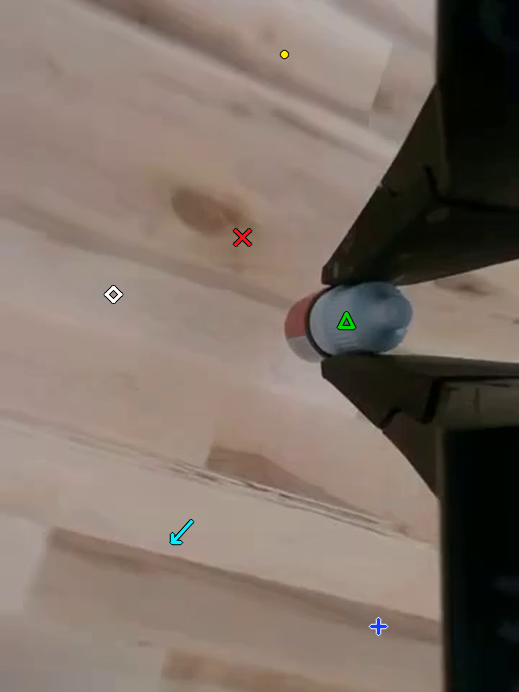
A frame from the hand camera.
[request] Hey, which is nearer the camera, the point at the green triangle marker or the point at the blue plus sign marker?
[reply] the point at the green triangle marker
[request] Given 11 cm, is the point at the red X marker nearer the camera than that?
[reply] no
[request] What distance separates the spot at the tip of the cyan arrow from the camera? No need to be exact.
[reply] about 23 cm
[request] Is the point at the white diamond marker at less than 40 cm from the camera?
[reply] yes
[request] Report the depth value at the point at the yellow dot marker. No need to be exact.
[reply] about 23 cm
